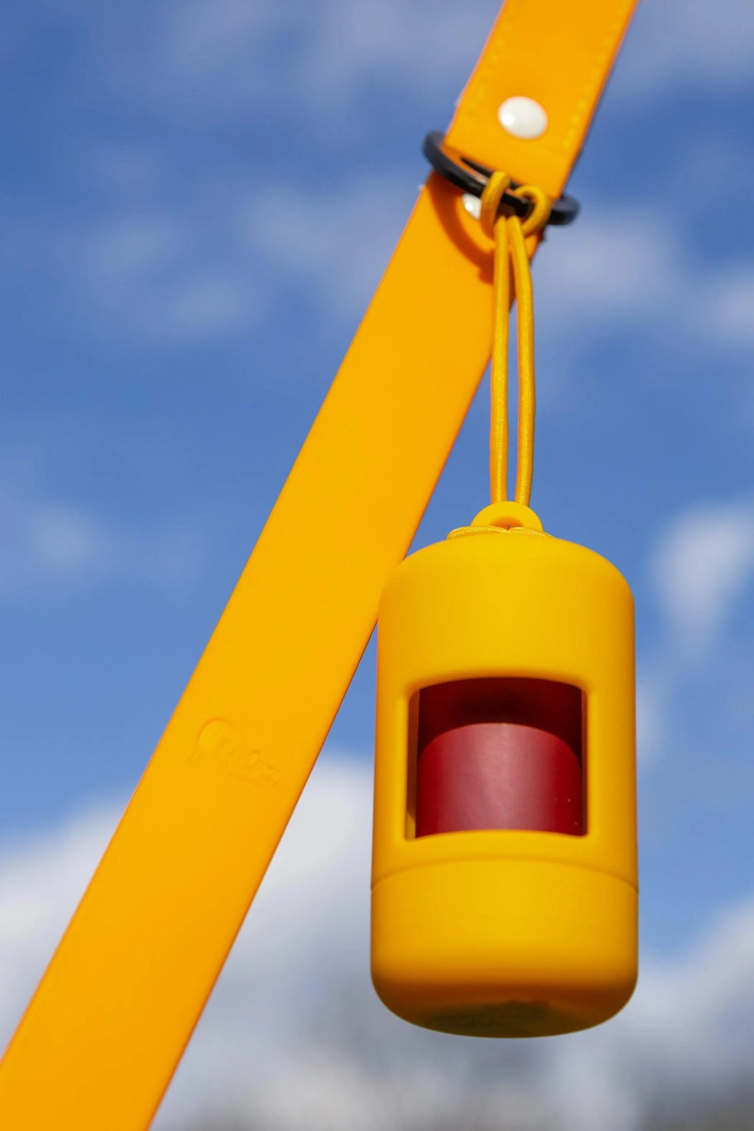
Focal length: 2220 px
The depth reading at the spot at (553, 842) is 328 millimeters.
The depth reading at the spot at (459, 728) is 340 millimeters.
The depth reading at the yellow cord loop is 378 millimeters.
